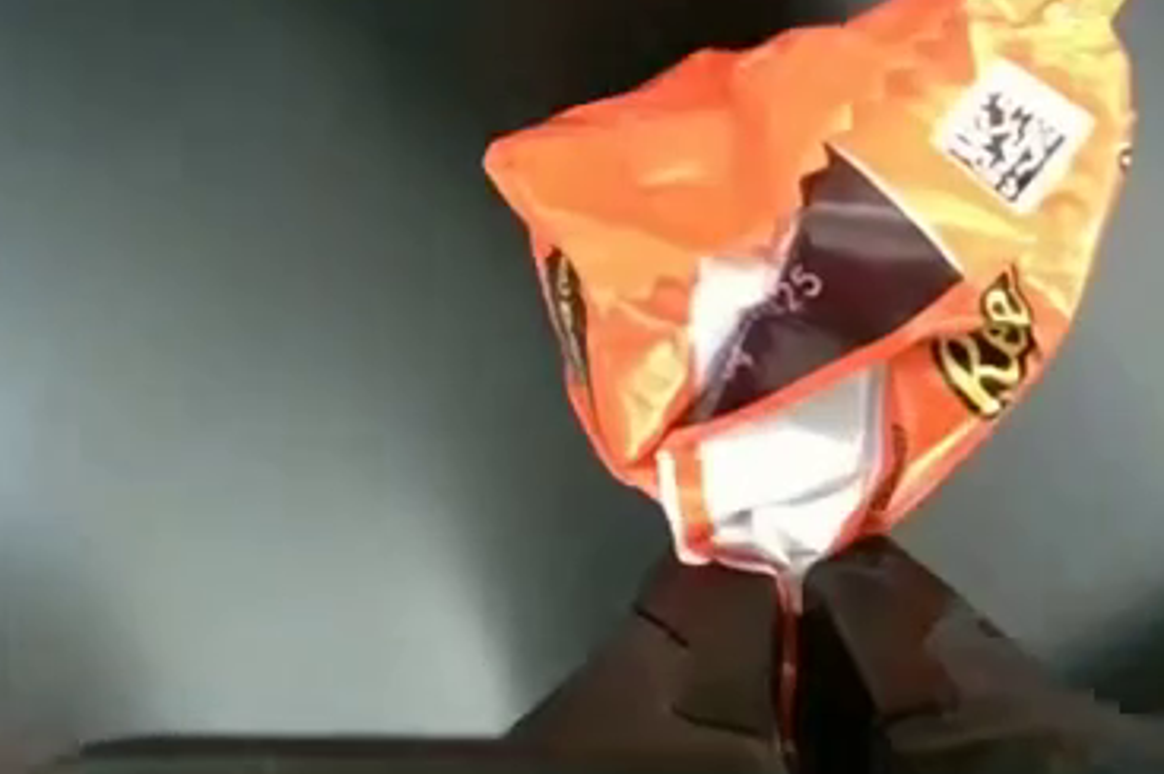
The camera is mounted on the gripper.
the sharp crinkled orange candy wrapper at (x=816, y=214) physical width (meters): 0.036
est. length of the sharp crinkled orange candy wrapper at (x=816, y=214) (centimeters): 5.2
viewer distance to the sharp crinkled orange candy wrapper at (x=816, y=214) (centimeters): 8.2
